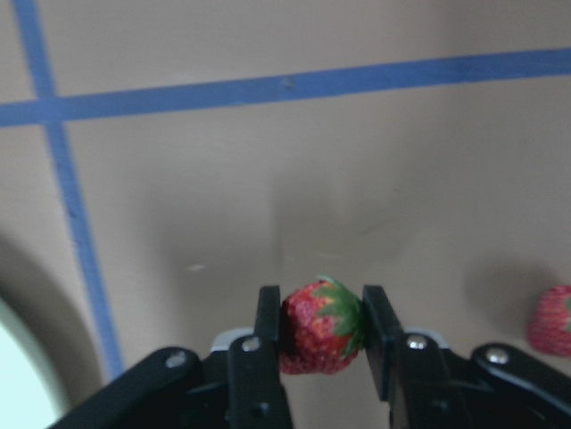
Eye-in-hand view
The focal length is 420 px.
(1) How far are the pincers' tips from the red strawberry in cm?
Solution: 2.2
